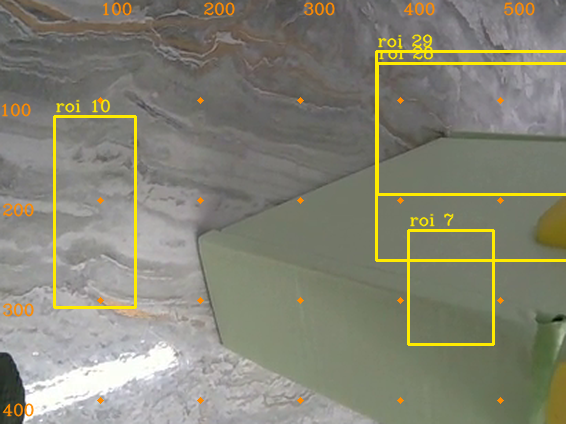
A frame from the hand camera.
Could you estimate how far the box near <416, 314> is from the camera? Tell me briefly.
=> Looks like 0.116 meters.
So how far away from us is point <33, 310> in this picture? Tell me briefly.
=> 0.135 meters from the camera.
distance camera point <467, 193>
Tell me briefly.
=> Maybe 0.177 meters.
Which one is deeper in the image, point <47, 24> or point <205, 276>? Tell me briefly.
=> Point <205, 276>, by depth.
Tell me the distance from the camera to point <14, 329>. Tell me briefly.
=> 0.132 meters.
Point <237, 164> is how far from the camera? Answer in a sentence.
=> I'd estimate 0.176 meters.
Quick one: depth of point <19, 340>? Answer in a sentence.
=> I'd estimate 0.133 meters.
